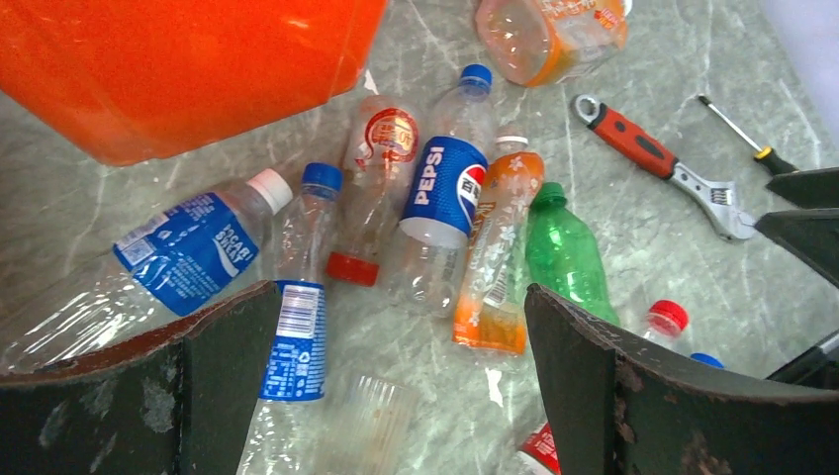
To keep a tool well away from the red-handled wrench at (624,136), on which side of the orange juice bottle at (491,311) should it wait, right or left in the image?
left
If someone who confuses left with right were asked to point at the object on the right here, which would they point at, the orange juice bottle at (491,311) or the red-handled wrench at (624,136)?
the orange juice bottle
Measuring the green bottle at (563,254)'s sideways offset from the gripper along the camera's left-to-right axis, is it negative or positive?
positive
